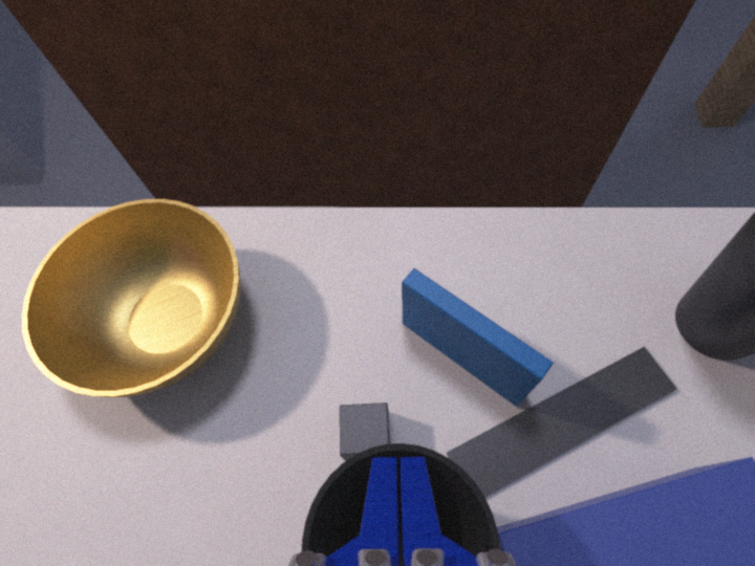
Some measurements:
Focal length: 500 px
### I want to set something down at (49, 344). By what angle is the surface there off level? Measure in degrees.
71

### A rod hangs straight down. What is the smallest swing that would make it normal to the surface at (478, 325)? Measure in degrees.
1

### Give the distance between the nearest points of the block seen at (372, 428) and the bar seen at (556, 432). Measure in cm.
3.6

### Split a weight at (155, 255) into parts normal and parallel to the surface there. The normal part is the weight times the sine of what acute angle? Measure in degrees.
43

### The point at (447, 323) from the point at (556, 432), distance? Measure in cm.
10.6

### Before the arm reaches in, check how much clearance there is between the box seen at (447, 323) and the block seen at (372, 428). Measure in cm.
5.6

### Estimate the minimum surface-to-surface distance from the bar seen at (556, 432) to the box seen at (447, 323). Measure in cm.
0.4

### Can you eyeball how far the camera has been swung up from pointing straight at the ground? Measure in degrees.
26

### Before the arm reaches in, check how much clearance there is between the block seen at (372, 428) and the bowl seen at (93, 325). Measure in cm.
8.6

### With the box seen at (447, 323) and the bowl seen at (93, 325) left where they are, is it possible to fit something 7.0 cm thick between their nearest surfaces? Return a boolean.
true

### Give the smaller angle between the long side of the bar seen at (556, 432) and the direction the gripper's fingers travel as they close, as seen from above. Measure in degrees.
26

